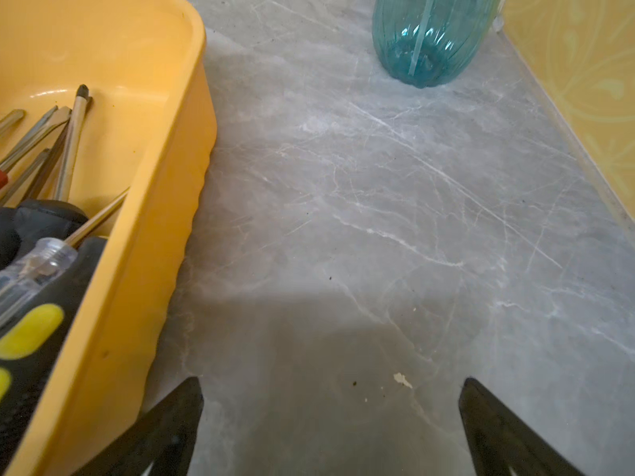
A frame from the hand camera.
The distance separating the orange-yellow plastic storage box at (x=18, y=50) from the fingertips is 26.9 cm.
